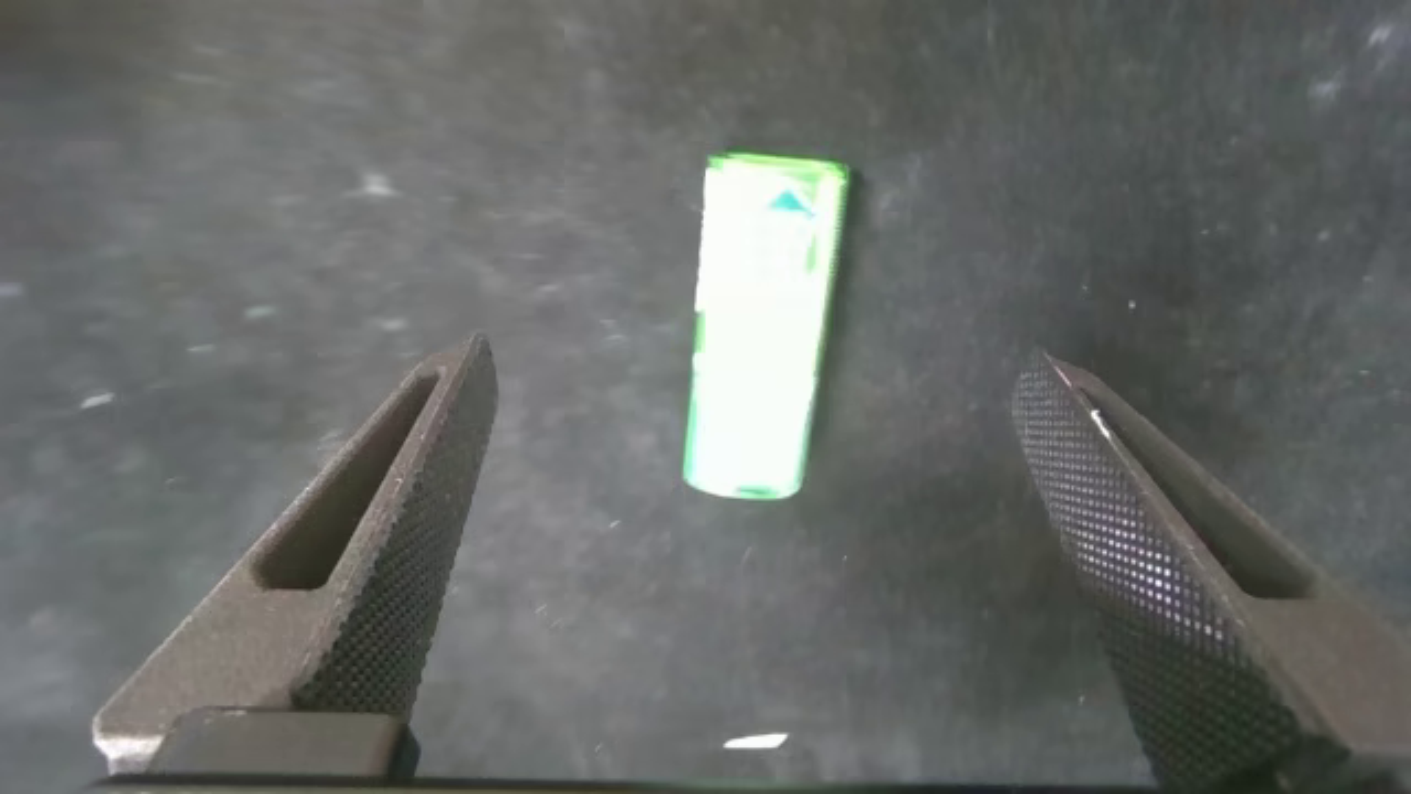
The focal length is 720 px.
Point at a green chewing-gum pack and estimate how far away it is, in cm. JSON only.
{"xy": [777, 197], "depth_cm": 15.1}
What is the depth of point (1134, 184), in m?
0.16
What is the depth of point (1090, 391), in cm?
11.1
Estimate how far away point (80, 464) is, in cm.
21.7
